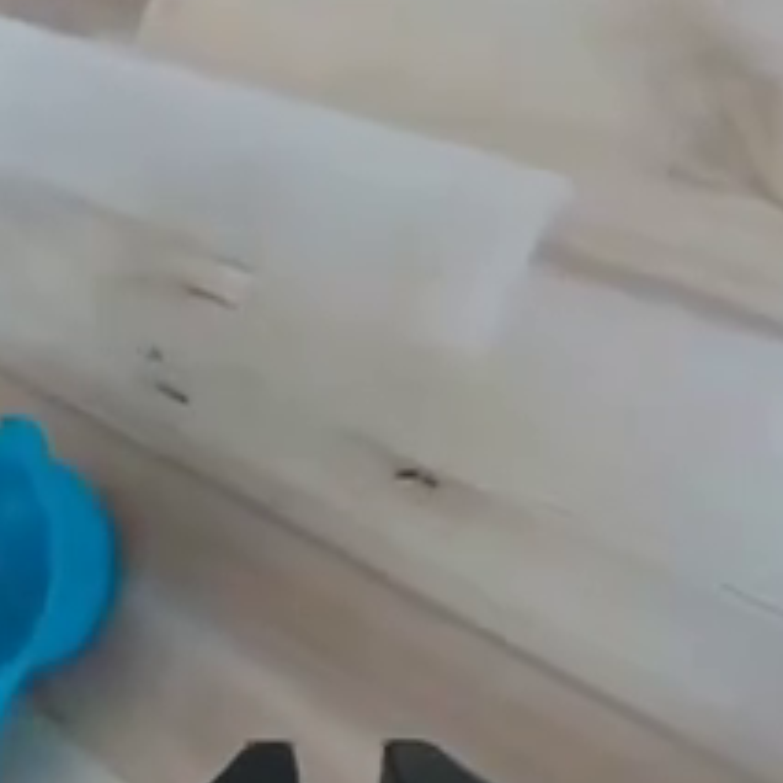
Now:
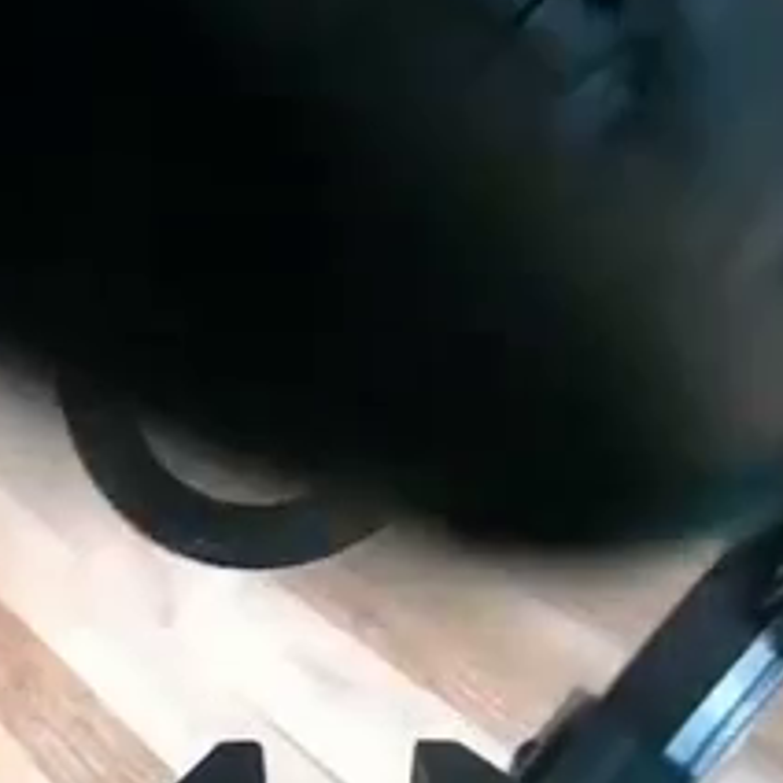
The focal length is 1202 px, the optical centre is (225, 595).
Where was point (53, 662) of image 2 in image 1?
out of view
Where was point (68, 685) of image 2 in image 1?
out of view
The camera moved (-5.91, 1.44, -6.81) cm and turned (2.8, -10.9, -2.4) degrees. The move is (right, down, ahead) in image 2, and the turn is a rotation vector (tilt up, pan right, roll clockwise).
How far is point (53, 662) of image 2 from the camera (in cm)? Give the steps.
In image 1: out of view, so can't triangulate
Depth ~ 55.3 cm
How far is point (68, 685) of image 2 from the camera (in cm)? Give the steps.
In image 1: out of view, so can't triangulate
Depth ~ 54.0 cm
